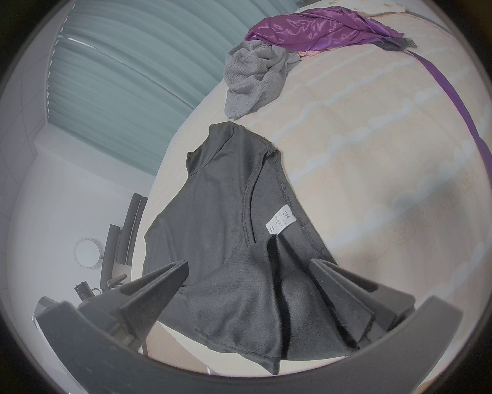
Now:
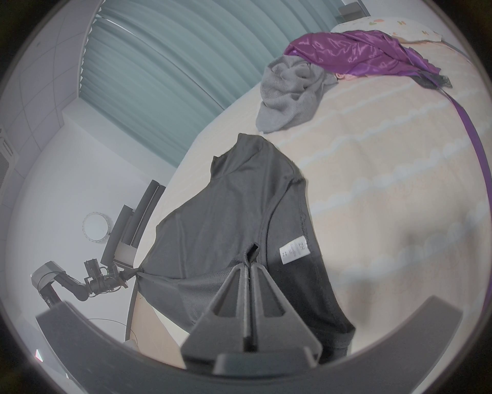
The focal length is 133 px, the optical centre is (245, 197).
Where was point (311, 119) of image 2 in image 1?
[278, 96]
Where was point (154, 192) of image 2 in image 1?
[138, 205]
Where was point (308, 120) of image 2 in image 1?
[275, 98]
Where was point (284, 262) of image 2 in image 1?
[273, 237]
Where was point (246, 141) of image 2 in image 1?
[217, 130]
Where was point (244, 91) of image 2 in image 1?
[213, 87]
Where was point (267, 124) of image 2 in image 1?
[235, 110]
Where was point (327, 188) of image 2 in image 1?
[303, 154]
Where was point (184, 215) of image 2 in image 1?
[168, 218]
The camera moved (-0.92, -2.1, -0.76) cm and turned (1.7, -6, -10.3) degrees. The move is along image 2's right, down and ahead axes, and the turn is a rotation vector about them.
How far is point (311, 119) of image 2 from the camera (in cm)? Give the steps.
Match in image 1: (278, 96)
Lens distortion: too large to triangulate
Depth ~ 21.9 cm
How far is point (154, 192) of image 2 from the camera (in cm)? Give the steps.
Match in image 1: (138, 205)
Lens distortion: too large to triangulate
Depth ~ 208.1 cm
